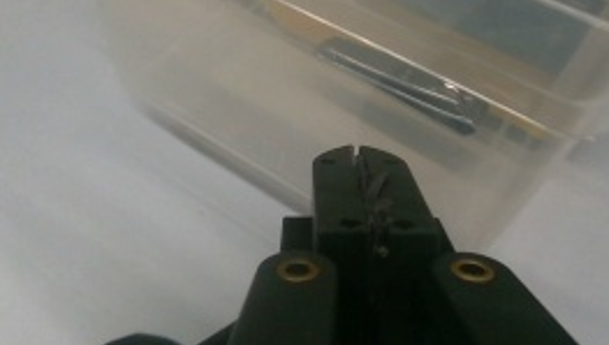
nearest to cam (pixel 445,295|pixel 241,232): Pixel 445,295
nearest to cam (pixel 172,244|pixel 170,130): Pixel 172,244
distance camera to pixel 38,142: 165 mm
